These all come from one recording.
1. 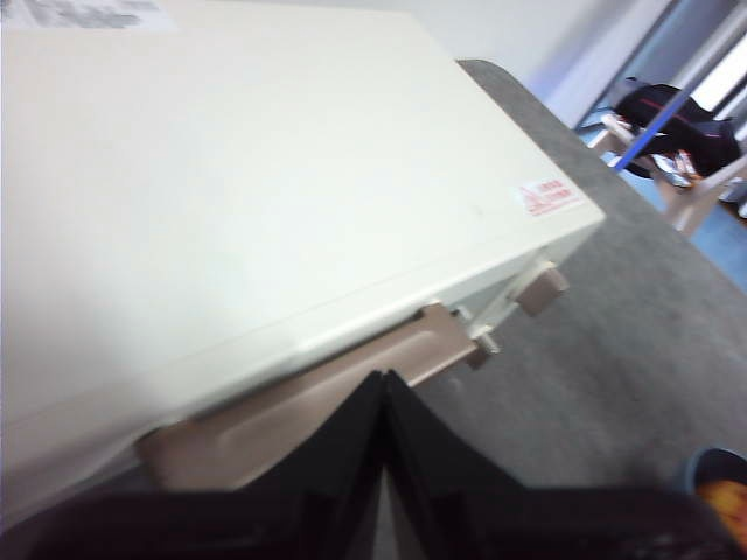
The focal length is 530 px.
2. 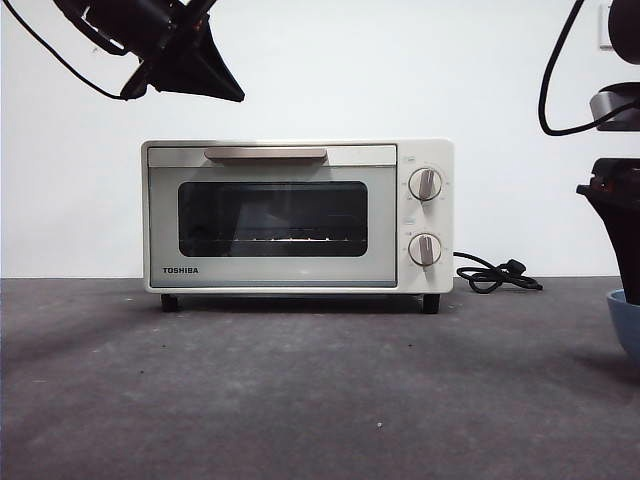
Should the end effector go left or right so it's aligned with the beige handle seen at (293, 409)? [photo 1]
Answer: The answer is left.
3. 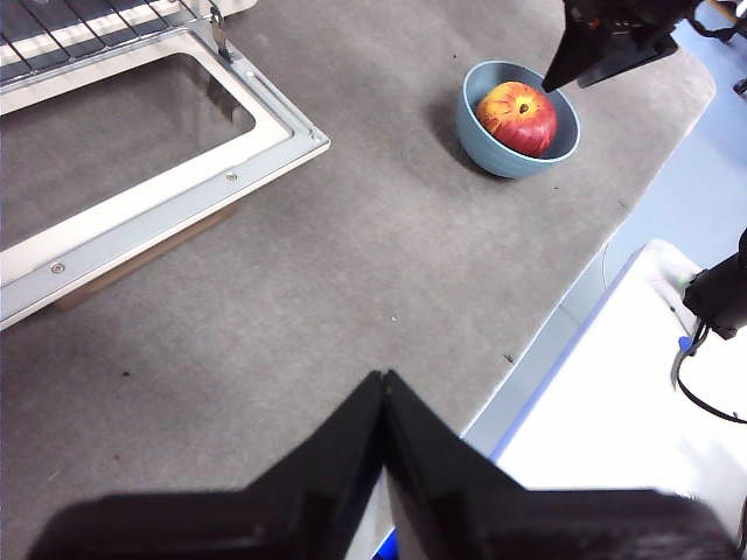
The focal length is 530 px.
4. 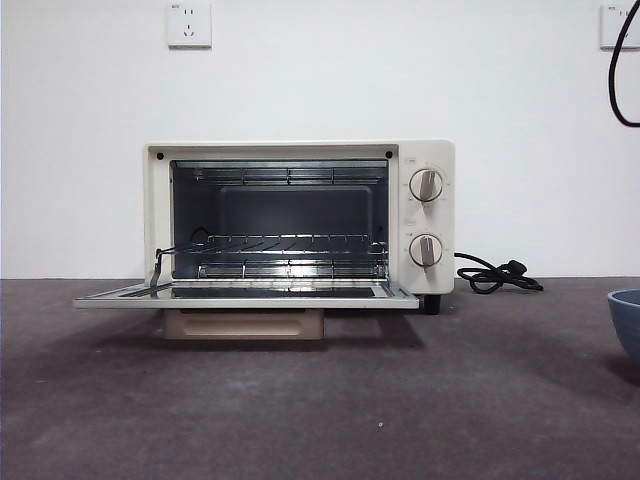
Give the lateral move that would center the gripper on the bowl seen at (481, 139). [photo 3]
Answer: Best guess: 8.5 cm right.
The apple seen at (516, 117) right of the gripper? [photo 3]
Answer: Yes.
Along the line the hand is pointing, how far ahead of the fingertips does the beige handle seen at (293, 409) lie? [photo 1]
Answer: 5.1 cm more.
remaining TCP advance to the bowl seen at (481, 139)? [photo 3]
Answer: About 36.9 cm, forward only.
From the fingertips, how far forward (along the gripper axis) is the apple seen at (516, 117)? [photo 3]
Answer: The apple seen at (516, 117): 38.4 cm.
